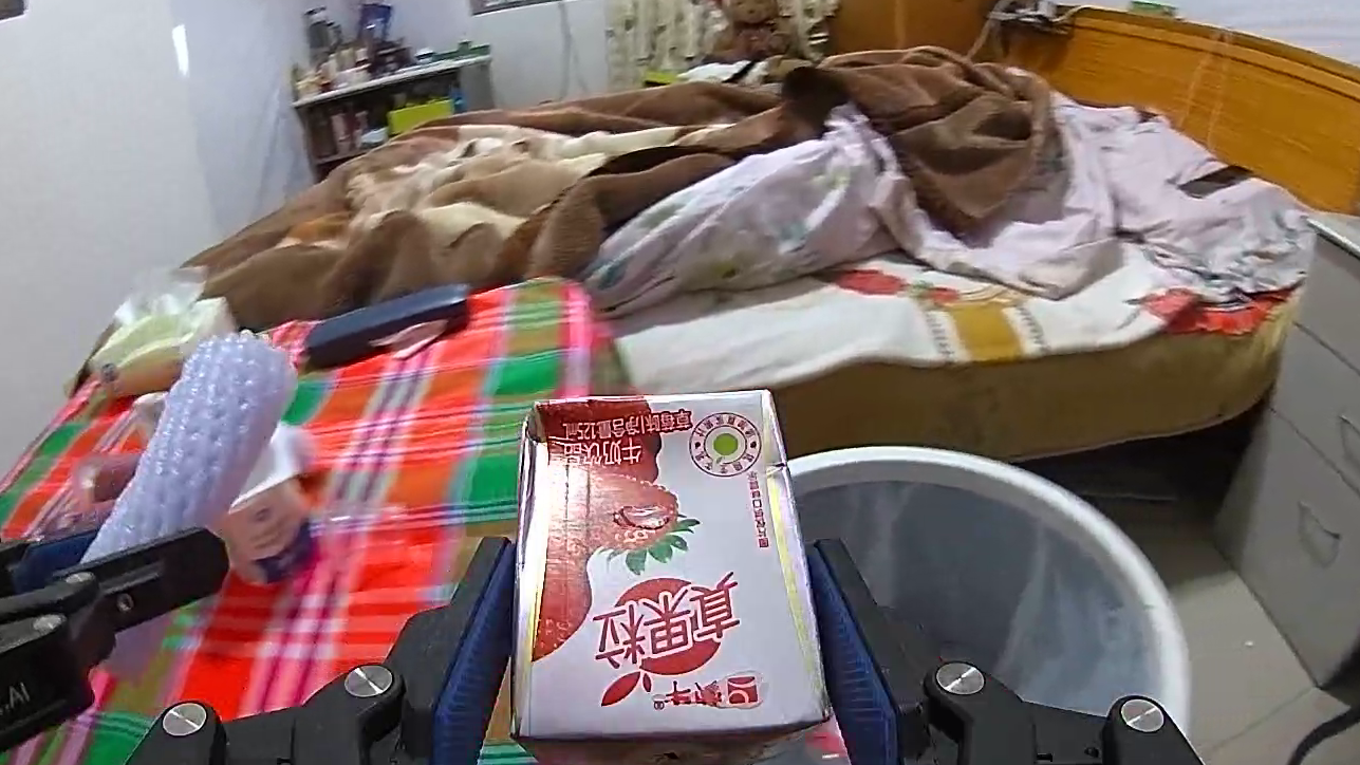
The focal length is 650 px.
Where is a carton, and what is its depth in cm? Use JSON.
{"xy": [666, 592], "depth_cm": 10.3}
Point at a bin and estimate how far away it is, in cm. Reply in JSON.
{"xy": [1041, 497], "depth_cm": 27.6}
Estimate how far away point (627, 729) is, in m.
0.087
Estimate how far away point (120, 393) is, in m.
0.472
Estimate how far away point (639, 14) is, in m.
2.302
